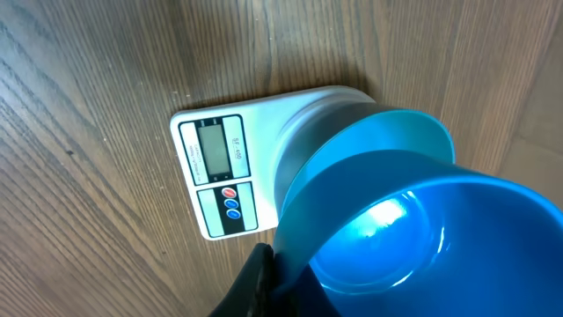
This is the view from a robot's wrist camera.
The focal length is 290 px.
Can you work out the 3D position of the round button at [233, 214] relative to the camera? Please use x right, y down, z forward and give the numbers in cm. [-5.3, 5.9, 30.9]
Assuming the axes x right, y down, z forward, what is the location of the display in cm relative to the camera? [-6.3, -1.2, 26.3]
